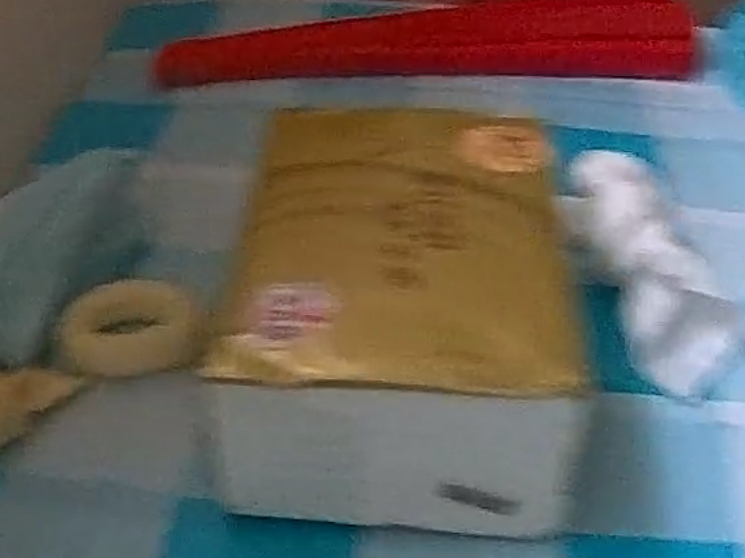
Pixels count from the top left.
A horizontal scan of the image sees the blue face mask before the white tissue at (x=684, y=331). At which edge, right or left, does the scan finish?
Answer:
right
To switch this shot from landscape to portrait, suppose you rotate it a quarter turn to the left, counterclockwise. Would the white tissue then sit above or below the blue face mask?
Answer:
above
